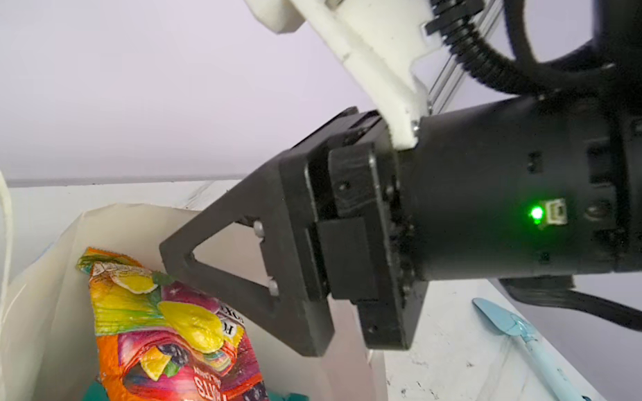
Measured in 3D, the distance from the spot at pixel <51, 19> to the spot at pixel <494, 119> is 0.54 m.
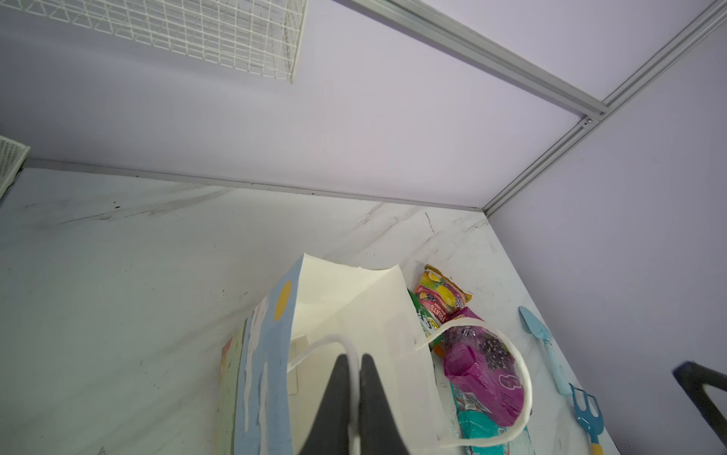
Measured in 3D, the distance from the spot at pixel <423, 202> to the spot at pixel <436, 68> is 0.40 m.
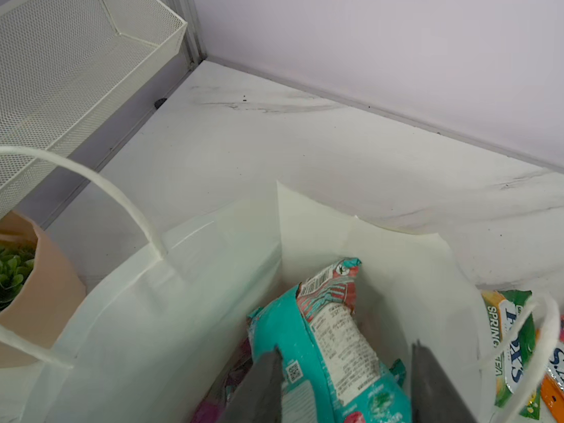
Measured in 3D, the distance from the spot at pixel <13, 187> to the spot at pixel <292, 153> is 0.35 m.
